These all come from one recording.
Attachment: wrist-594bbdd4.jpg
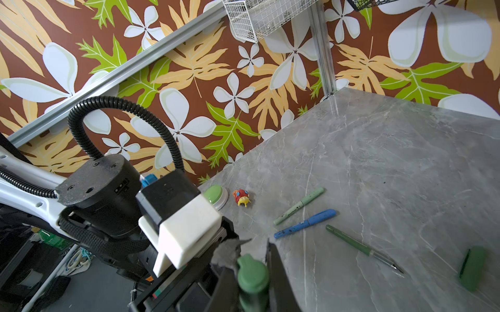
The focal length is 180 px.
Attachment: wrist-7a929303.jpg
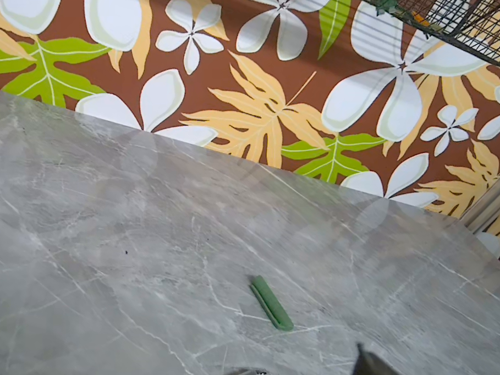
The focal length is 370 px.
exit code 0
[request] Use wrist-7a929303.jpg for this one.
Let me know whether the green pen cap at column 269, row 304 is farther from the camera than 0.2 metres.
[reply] yep
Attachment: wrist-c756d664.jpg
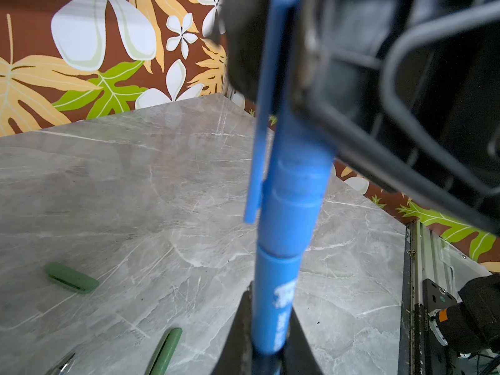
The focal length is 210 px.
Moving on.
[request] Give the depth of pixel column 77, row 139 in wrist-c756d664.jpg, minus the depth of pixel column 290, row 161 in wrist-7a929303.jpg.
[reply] -0.272 metres
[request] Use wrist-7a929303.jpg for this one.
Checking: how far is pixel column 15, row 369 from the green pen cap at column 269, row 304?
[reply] 0.246 metres
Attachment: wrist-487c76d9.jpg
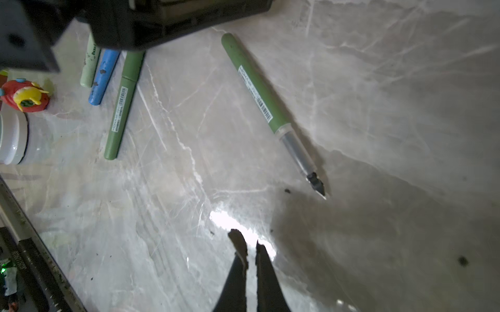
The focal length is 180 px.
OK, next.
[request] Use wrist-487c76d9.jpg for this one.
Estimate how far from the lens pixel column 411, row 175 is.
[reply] 0.088 metres
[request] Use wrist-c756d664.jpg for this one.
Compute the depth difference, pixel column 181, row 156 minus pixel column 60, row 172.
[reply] 0.110 metres
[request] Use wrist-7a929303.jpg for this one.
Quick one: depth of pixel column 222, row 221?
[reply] 0.484 metres
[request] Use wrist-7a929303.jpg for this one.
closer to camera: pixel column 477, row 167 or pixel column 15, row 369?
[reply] pixel column 15, row 369
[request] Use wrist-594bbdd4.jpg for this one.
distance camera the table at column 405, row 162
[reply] 0.377 metres
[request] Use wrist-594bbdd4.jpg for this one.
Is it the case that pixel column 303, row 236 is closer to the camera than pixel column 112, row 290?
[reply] yep
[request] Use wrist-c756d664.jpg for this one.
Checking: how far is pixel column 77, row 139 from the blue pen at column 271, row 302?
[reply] 0.501 metres
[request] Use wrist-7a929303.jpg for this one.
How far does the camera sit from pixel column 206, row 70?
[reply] 0.541 metres
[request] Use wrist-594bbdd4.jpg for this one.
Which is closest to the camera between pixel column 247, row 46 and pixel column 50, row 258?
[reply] pixel column 247, row 46
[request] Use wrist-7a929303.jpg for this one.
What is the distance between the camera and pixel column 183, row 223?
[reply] 0.443 metres
